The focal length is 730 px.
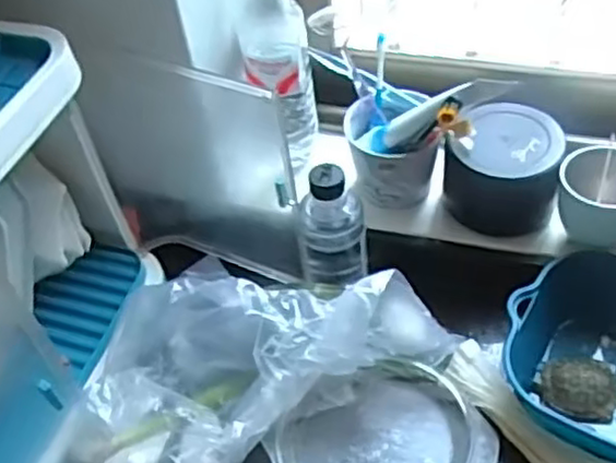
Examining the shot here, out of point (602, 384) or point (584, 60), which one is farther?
point (584, 60)

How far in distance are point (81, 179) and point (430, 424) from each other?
0.380m

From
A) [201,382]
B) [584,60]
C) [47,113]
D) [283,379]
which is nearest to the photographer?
[47,113]

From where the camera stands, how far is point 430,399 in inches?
25.23

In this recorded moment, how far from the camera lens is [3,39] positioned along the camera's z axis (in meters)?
0.560

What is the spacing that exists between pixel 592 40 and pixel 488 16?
0.127 m

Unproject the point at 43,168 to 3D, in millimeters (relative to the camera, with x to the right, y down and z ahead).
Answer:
(-233, -55, 647)

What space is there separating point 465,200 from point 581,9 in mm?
311

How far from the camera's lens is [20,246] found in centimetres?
65.4

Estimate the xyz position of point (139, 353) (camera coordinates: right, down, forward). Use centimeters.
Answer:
(-15.7, 11.3, 68.3)

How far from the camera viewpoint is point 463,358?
24.80 inches

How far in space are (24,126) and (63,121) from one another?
11.2cm

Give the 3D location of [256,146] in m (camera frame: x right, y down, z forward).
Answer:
(-0.054, -0.088, 0.755)

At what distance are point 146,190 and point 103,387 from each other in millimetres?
192

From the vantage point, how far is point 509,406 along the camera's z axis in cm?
60.3

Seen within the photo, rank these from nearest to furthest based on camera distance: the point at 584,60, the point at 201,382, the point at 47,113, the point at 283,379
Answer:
the point at 47,113, the point at 283,379, the point at 201,382, the point at 584,60

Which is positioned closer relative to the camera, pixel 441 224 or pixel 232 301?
pixel 232 301

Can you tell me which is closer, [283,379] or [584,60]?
[283,379]

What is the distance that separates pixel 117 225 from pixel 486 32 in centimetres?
51.2

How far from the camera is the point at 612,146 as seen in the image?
0.646m

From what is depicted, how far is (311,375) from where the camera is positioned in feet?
2.007

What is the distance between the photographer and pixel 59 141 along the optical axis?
0.632 meters

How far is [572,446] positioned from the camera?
0.569m
